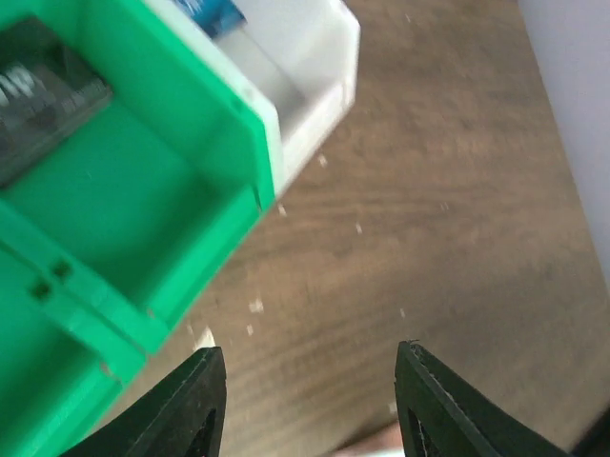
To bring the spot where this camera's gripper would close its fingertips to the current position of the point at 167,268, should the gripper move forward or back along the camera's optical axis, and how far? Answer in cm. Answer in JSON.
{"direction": "forward", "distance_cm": 10.2}

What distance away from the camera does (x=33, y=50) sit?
199 millimetres

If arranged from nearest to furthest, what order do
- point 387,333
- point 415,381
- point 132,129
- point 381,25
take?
point 415,381 → point 132,129 → point 387,333 → point 381,25

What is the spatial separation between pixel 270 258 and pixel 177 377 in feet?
0.662

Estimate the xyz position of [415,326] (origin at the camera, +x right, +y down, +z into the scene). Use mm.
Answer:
(97, 86, 339)

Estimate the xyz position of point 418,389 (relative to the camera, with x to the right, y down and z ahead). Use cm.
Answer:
(2.3, 3.2, 7.6)

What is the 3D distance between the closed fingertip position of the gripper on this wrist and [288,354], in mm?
181

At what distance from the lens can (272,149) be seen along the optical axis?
21.7 cm

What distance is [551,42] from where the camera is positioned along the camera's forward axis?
0.620 meters

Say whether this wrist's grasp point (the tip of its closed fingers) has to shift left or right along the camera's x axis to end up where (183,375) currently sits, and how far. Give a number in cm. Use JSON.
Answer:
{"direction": "left", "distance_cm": 2.6}

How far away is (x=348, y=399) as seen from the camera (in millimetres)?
287

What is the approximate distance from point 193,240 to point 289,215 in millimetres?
99

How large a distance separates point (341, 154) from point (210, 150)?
0.455 ft

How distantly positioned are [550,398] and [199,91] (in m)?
0.495

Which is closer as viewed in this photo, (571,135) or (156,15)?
(156,15)

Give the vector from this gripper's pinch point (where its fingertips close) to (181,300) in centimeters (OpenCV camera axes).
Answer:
(-6.8, 0.2, 10.3)

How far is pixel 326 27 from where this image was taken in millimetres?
262

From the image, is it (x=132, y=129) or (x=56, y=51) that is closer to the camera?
(x=56, y=51)

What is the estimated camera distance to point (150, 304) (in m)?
0.181

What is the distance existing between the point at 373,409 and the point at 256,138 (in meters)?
0.229

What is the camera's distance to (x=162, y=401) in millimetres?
64

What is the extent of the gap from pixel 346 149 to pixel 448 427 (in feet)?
0.968

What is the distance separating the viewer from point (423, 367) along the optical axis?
0.076 m

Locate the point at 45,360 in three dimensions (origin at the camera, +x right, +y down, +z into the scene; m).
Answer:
(-0.135, 0.066, 0.189)

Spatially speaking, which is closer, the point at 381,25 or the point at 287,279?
the point at 287,279

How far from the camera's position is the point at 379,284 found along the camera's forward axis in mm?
326

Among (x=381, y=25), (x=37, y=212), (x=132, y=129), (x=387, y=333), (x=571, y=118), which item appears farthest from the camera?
(x=571, y=118)
